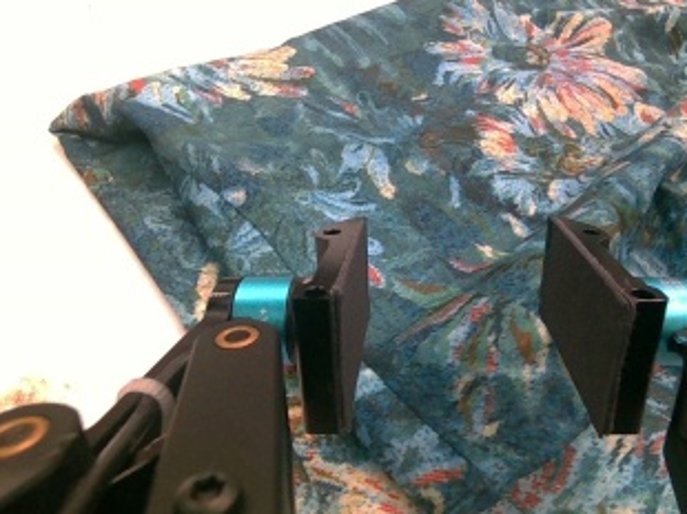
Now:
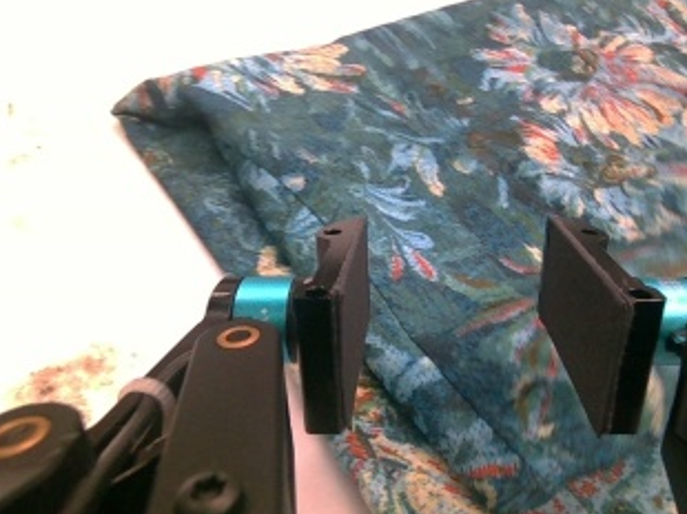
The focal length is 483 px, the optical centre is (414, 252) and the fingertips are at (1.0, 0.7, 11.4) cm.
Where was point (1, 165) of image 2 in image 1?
out of view
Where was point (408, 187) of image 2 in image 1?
[359, 190]
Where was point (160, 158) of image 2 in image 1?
[100, 176]
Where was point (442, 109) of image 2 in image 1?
[395, 108]
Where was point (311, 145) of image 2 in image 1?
[256, 153]
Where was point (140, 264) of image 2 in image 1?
[77, 290]
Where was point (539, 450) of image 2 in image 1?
[485, 451]
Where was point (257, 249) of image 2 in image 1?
[198, 267]
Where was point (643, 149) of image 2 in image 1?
[599, 140]
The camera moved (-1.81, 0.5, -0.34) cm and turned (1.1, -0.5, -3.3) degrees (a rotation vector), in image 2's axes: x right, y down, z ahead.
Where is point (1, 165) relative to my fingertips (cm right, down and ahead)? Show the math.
Match in image 1: out of view, so can't triangulate
Depth by eye ≈ 18.7 cm
Right of the camera ≈ -16.2 cm
Down from the camera ≈ -3.4 cm
Offset = (right, down, depth) - fingertips = (-16.2, -3.4, 18.7) - (1.0, 0.7, 11.4) = (-17.2, -4.1, 7.3) cm
Is that point where the fingertips would close? no
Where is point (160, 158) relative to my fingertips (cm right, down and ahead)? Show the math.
Match in image 1: (100, 176)
Lens distortion: small
With the camera's turn undone = (100, 176) rotated by (-1.1, 0.5, 3.3) degrees = (112, 168)
Disparity in x = 112 - 160 = -48 px
Pixels from centre = 112 - 414 = -302 px
Depth = (focal length * move right - pixels from centre * move ahead) / disparity = (483 * (-1.81) - (-302) * (-0.34)) / (-48) = (-874.23 - 102.68) / (-48) = -976.91 / (-48) = 20.4 cm
Right of the camera = (x - centre x) * depth / focal length = (160 - 414) * 20.4 / 483 = -10.7 cm
Down from the camera = (y - centre y) * depth / focal length = (158 - 252) * 20.4 / 483 = -4.0 cm
Offset = (right, down, depth) - fingertips = (-10.7, -4.0, 20.4) - (1.0, 0.7, 11.4) = (-11.7, -4.7, 9.0) cm
Is that point where the fingertips would close? no
